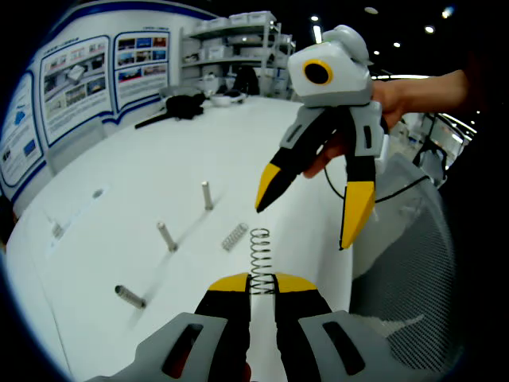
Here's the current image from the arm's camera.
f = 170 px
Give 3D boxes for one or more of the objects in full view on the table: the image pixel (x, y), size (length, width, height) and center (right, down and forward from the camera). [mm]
silver metal bolt: [172, 246], [12, 9, 58], [-123, 69, 210] mm

